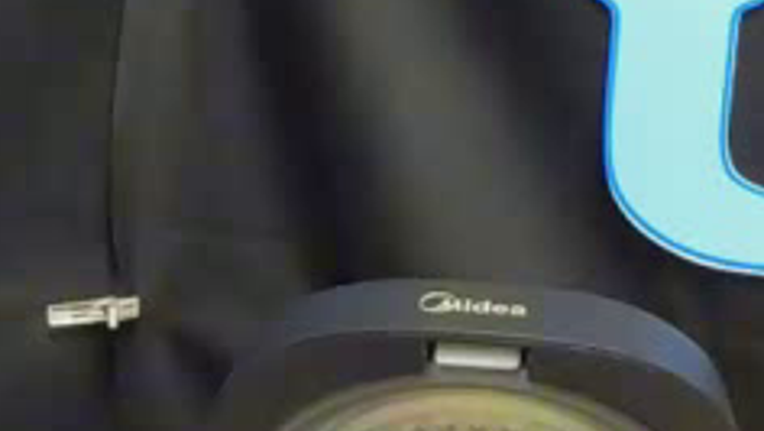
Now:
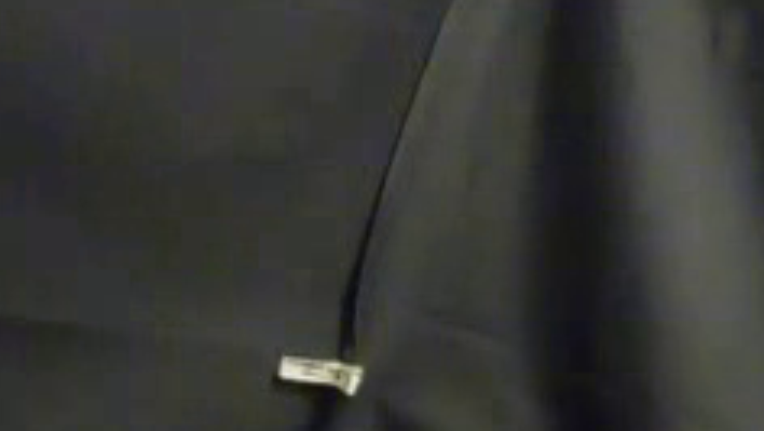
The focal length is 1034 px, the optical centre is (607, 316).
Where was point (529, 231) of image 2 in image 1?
[259, 130]
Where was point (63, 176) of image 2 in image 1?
out of view
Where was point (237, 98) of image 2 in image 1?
out of view
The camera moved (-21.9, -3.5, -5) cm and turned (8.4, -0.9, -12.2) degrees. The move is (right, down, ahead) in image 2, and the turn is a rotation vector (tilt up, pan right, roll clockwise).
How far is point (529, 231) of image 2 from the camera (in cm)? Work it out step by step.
Match in image 1: (259, 130)
Lens distortion: too large to triangulate
Estimated depth ≈ 108.2 cm
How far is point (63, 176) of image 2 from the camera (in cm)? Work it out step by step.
Match in image 1: out of view, so can't triangulate
Estimated depth ≈ 71.5 cm
